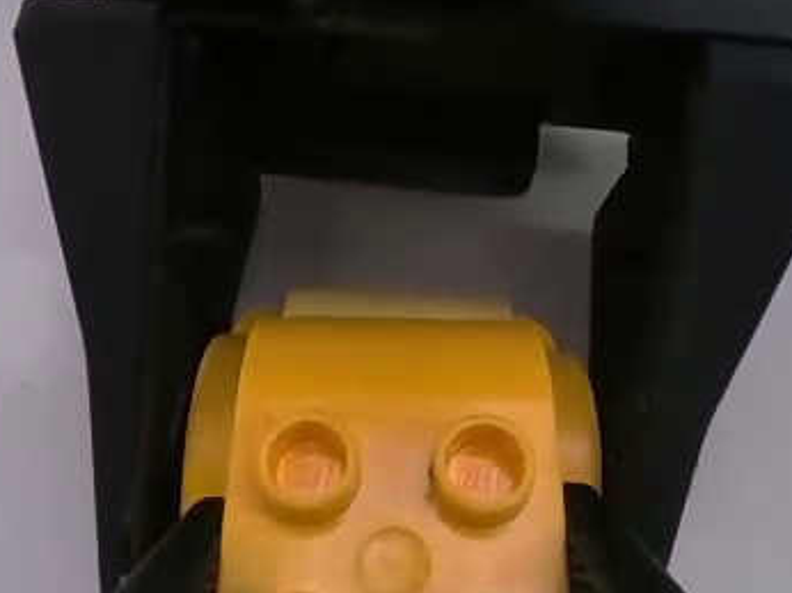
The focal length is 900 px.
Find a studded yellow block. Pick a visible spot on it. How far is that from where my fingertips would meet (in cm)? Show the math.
Where the fingertips would meet: at (392, 543), depth ~ 9.5 cm
Studded yellow block: at (392, 456), depth ~ 8.9 cm
Ahead = object depth - fingertip depth = 8.9 - 9.5 = -0.6 cm
Right of the fingertips ~ 0.0 cm
Down from the fingertips ~ -1.1 cm
Straight-line distance = sqrt(ahead**2 + right**2 + down**2) = sqrt((-0.6)**2 + 0.0**2 + (-1.1)**2) = 1.3 cm
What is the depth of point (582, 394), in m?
0.102
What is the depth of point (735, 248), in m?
0.104
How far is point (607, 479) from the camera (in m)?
0.110
